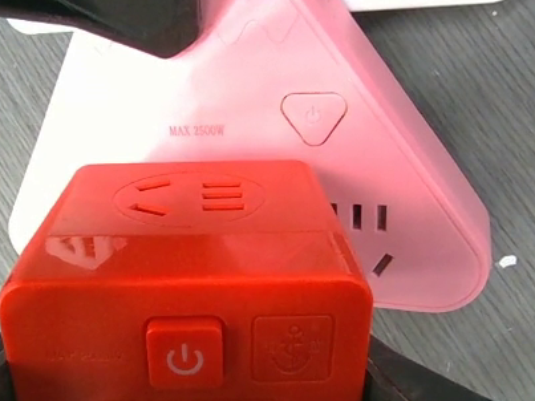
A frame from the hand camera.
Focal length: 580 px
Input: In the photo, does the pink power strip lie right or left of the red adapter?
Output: right
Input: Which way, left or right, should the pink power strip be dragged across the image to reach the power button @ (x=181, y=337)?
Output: left
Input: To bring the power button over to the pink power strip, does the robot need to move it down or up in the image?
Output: up
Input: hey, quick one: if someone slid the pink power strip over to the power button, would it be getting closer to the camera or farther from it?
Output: closer
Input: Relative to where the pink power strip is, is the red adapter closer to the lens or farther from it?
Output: closer
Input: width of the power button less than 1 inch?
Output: yes
